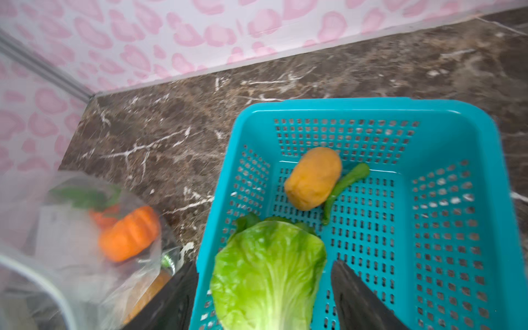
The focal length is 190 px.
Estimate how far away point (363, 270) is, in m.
0.240
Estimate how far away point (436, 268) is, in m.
0.191
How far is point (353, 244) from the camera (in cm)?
25.8
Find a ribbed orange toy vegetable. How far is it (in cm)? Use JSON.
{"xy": [132, 234], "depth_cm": 25.8}
